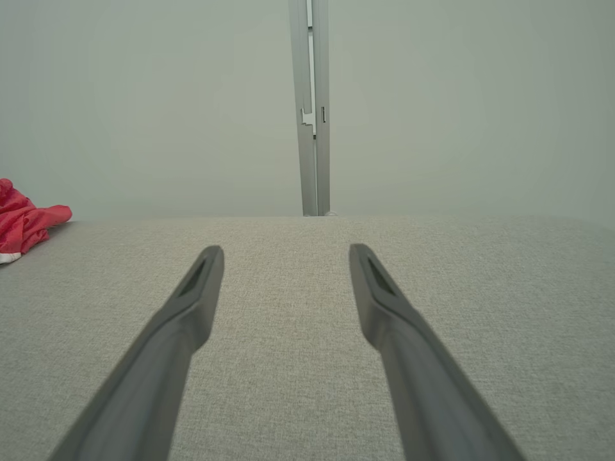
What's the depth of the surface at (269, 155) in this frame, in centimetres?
Around 72.2 cm.
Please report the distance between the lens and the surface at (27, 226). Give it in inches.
It's 16.7 in away.
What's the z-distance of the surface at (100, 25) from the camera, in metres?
About 0.628 m.
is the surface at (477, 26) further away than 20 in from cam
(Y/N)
Y
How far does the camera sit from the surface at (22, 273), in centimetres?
Depth: 36.3 cm.
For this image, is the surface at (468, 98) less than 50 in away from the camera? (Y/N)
Y
